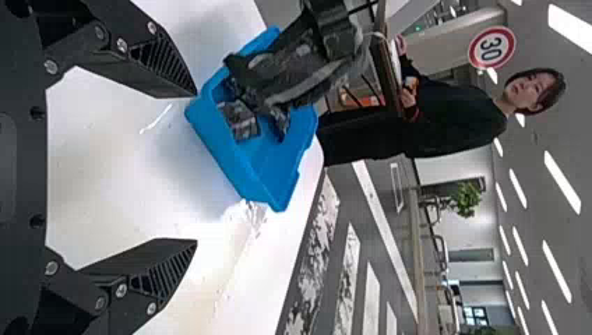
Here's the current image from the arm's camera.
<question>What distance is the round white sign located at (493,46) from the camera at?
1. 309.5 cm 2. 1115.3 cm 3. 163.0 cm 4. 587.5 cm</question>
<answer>1</answer>
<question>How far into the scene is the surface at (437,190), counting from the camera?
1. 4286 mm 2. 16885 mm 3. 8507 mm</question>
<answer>3</answer>
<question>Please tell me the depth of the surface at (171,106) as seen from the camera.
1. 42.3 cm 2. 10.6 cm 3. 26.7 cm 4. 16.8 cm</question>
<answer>1</answer>
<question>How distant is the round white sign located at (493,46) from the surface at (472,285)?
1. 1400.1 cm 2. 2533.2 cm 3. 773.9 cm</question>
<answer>3</answer>
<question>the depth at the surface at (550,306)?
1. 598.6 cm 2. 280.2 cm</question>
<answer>1</answer>
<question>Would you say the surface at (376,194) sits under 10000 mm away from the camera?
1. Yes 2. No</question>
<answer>1</answer>
